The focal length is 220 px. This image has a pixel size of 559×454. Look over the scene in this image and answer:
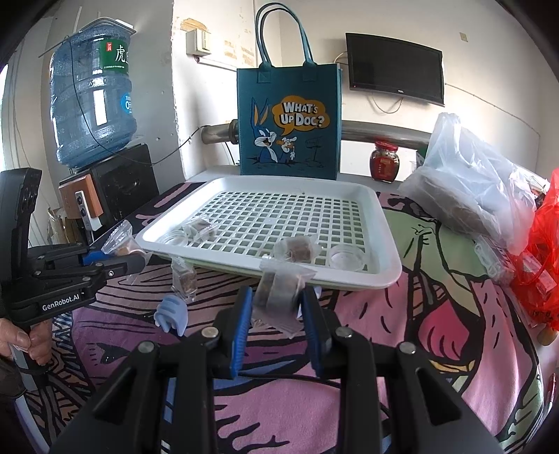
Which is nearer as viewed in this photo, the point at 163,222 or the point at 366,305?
the point at 366,305

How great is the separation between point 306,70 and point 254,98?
0.146m

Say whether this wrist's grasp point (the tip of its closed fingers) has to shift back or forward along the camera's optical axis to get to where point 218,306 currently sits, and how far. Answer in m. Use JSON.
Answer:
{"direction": "forward", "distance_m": 0.067}

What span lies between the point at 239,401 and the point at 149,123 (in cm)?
69.5

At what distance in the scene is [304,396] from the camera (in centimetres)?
12.0

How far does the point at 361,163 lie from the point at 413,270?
1421 mm

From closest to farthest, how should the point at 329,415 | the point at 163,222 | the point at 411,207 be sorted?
the point at 329,415
the point at 163,222
the point at 411,207

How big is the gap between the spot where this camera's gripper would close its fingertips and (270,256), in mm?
112

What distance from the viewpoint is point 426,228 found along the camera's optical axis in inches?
11.47

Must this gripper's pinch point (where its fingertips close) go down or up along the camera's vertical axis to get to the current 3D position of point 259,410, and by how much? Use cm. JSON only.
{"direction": "down", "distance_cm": 8.4}

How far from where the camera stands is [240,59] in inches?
27.63

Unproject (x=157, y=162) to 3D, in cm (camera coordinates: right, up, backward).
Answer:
(-36.7, 22.4, -55.6)

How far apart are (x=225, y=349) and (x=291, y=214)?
266 mm

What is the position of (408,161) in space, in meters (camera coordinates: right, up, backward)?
(0.957, 0.540, -1.281)

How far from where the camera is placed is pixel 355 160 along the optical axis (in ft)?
4.729

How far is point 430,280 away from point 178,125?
2.141 feet

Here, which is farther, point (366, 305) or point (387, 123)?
point (387, 123)

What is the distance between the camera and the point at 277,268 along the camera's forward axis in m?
0.126

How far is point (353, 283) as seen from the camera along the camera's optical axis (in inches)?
6.64

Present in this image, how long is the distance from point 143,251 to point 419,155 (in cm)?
57.7

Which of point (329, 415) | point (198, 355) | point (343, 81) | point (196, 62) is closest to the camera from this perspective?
point (198, 355)

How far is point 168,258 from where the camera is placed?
0.698 ft

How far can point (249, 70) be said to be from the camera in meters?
0.407

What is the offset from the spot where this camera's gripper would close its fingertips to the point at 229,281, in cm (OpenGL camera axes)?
(-5.3, -1.3, -9.7)

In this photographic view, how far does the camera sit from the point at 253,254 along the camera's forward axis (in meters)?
0.247

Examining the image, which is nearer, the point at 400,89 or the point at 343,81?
the point at 400,89

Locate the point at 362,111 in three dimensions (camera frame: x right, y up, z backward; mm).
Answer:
(617, 904, -1275)
